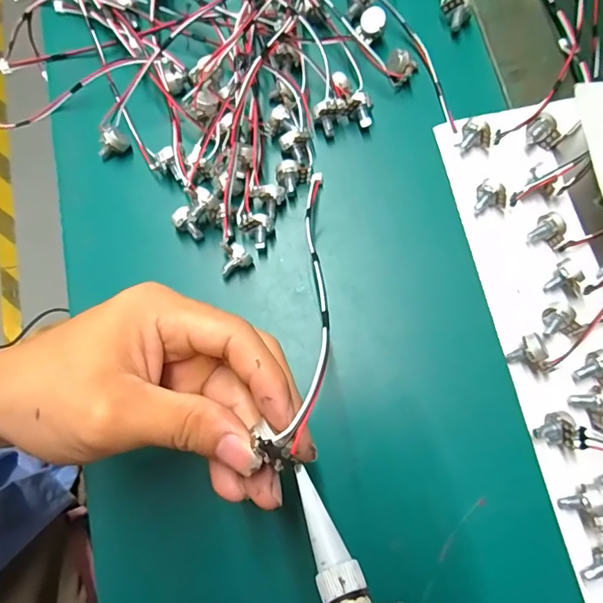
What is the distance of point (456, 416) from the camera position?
0.275 meters

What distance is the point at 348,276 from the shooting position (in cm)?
29.5

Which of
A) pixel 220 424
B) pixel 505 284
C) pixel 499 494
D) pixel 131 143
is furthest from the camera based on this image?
pixel 131 143

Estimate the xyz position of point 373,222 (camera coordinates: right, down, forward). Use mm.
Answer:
(47, -51, 304)

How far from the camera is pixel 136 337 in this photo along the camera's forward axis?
0.176m

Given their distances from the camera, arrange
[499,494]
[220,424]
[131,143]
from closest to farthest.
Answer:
[220,424], [499,494], [131,143]

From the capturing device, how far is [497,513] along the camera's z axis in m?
0.259

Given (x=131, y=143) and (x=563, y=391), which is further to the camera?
(x=131, y=143)

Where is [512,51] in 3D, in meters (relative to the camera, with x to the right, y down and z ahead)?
(0.146, -0.173, 0.327)

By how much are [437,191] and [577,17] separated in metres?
0.167

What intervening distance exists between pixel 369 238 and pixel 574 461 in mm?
173

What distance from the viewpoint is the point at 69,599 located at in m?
0.335

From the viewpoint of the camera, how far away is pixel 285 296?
0.294 m

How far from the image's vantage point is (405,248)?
29.7 centimetres

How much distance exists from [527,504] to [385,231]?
0.176 metres

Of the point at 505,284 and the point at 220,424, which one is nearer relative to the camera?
the point at 220,424

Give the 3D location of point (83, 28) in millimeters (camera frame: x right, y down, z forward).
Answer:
(-162, -203, 352)

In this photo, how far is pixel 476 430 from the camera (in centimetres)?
27.3

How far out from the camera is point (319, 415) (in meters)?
0.278

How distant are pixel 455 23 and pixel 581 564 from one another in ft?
1.115

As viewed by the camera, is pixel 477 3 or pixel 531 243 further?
pixel 477 3

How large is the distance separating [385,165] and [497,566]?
0.246 metres

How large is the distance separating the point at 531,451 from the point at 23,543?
31.9 centimetres
